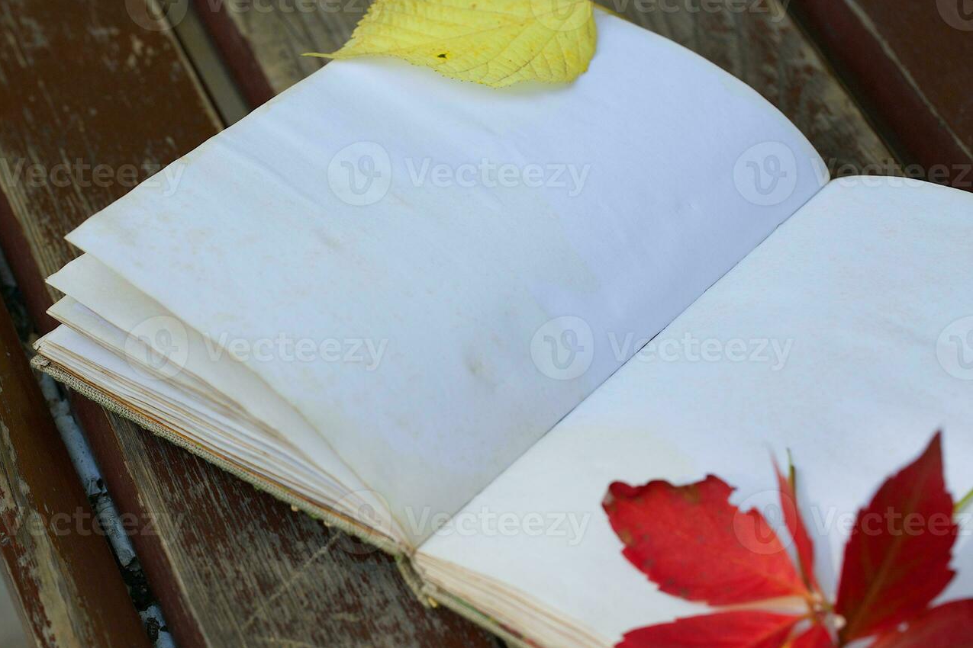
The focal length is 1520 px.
The red autumn leaf at [899, 550] and the spot at pixel [310, 172] differ in depth, and the closer of them is the red autumn leaf at [899, 550].
Measured from the camera, the spot at pixel [937, 290] is 0.433 meters away.
Seen from the camera, the spot at pixel [290, 355] lies at a depth of 0.394 meters.
The distance from the camera to the spot at pixel [910, 425] is 0.398 meters.
